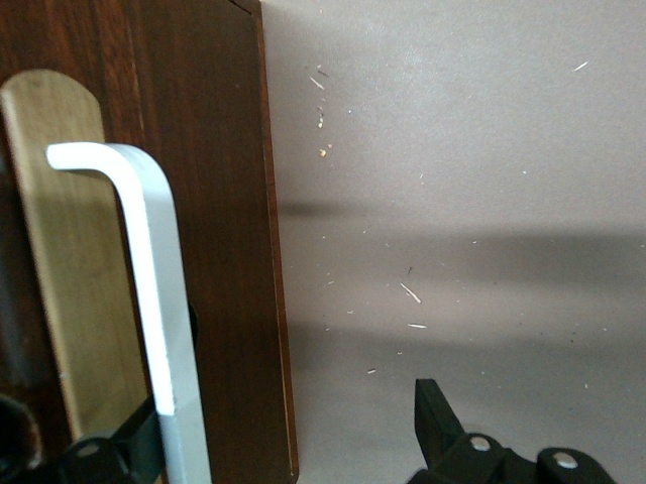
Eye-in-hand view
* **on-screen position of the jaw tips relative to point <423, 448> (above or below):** above
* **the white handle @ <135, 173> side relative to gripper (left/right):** left
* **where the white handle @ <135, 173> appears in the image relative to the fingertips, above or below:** above
